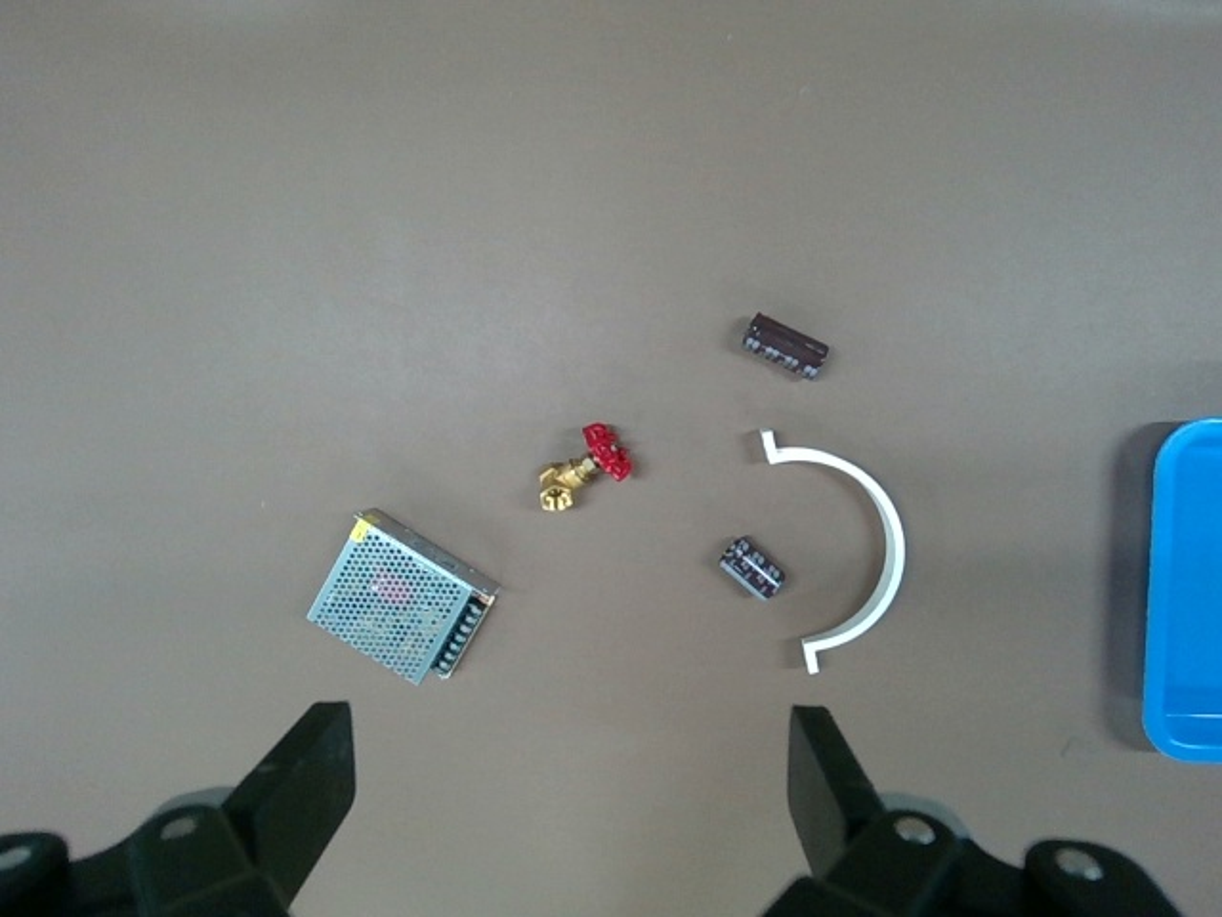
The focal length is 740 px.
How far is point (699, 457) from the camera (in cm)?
60.4
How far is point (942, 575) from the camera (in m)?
0.597
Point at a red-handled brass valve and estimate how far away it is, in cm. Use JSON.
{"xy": [608, 457], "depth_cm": 56.8}
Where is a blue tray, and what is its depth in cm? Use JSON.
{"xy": [1180, 715], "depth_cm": 58.4}
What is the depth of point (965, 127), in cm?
56.0
